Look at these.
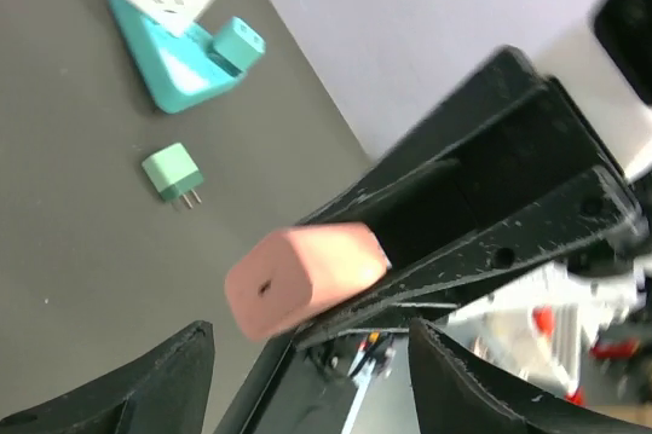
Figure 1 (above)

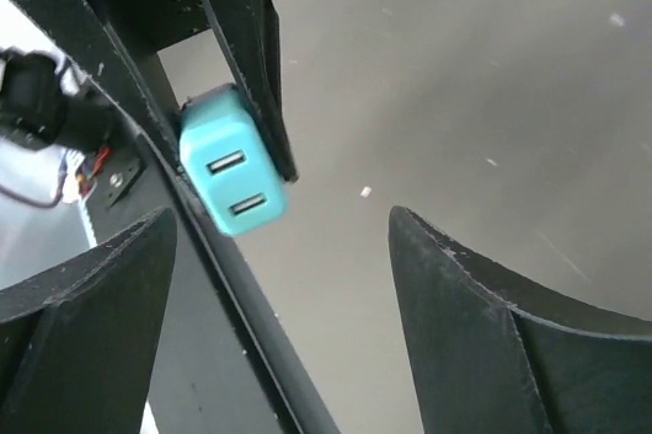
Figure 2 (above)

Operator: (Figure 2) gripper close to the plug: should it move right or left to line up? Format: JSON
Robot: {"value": "left"}
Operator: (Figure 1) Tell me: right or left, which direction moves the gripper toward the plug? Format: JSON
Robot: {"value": "left"}
